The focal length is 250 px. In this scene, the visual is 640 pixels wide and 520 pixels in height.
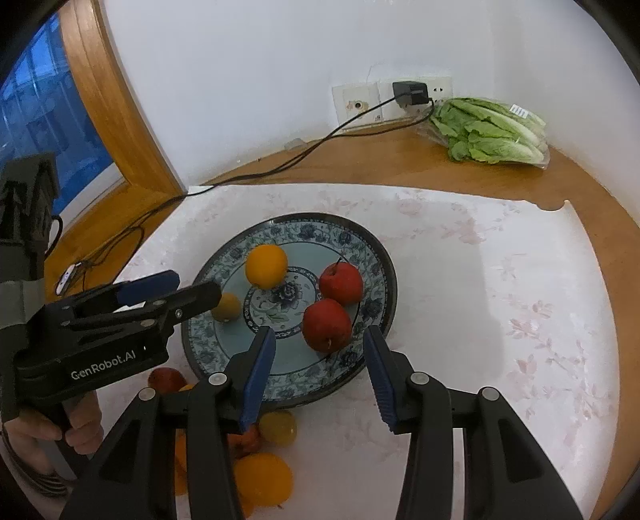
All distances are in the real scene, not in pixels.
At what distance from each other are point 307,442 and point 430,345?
10.1 cm

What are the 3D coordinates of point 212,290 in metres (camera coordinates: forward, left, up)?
(0.148, 0.069, -0.014)

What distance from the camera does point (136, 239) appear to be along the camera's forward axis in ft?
1.189

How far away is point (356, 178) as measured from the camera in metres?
0.303

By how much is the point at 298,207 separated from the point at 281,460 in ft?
0.834

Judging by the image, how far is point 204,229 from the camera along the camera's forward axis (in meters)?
0.301

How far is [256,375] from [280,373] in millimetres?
77

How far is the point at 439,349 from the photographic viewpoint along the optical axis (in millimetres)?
143

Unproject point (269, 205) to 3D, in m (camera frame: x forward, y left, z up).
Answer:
(0.302, 0.065, 0.081)

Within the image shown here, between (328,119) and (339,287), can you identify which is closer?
(339,287)

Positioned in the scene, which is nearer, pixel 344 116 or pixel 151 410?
pixel 151 410

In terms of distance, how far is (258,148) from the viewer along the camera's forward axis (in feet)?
1.357

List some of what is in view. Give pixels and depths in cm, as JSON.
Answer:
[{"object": "black plug", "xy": [410, 93], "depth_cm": 31.5}]

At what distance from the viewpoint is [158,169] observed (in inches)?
14.29

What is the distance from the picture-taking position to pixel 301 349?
0.163 metres

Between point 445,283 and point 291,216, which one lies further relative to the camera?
point 291,216

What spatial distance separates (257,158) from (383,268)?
366mm

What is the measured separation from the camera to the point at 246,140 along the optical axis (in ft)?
1.299
